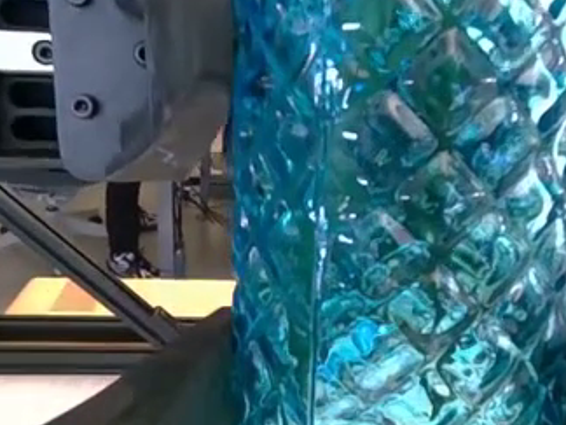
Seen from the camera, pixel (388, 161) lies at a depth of 0.070 m.
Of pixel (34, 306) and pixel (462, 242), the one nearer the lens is pixel (462, 242).
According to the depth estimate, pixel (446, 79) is 0.068 m from the camera.
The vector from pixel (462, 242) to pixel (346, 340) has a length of 0.020 m.
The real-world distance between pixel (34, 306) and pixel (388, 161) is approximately 0.654 m.
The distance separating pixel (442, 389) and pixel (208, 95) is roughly 0.057 m.
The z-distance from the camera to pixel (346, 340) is 0.074 m.
